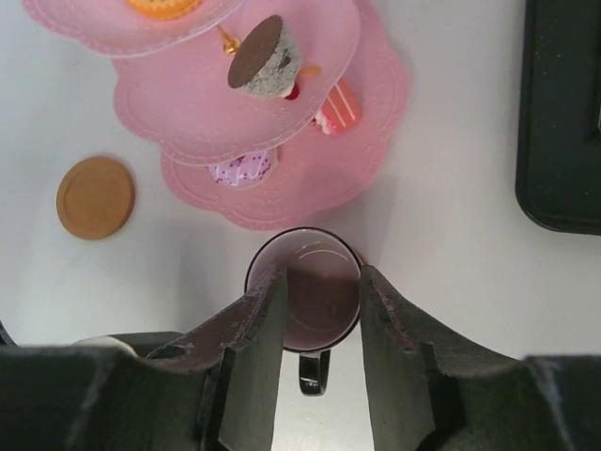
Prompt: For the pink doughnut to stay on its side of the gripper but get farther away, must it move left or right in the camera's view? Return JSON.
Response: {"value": "left"}

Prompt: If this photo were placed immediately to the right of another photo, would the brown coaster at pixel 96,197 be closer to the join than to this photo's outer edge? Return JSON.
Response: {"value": "yes"}

